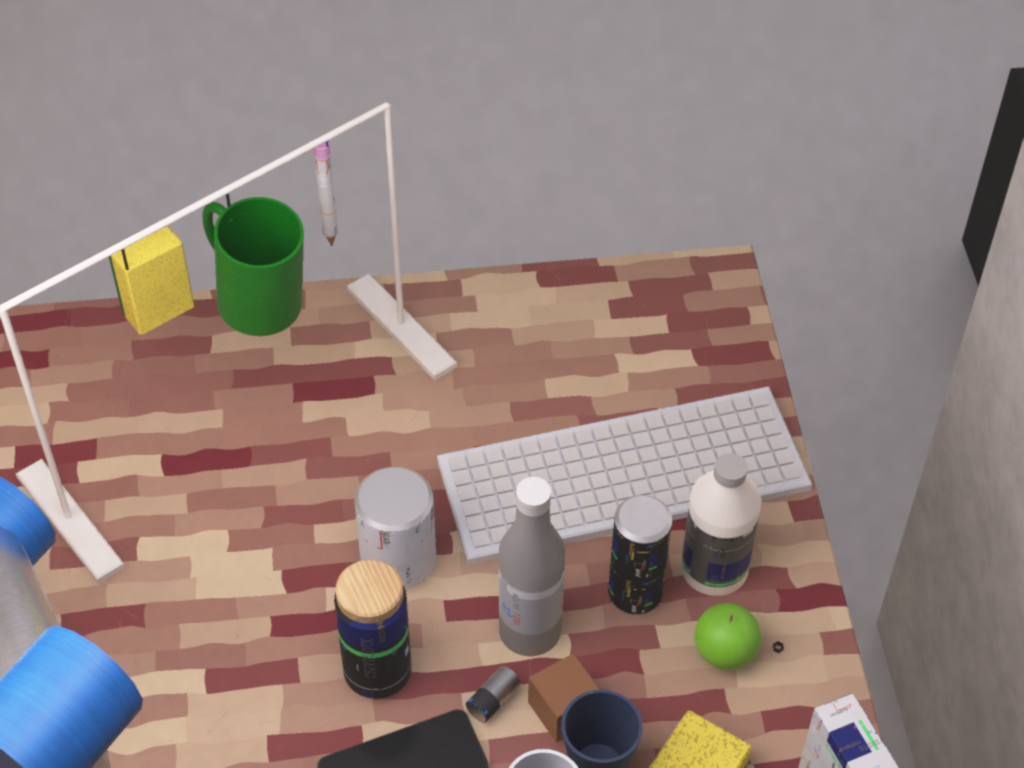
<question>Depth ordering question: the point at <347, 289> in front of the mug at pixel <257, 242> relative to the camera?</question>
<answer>No</answer>
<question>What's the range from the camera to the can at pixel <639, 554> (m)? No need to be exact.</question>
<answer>1.7</answer>
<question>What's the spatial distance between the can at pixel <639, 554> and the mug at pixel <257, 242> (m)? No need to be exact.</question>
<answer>0.5</answer>
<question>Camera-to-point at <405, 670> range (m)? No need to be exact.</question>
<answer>1.7</answer>
